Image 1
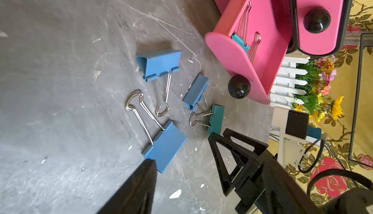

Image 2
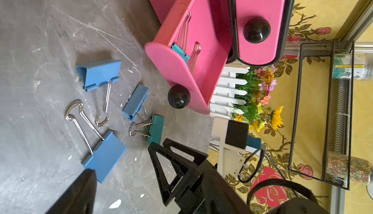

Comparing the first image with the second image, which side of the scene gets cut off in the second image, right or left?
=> left
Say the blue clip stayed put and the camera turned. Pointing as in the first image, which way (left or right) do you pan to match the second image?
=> right
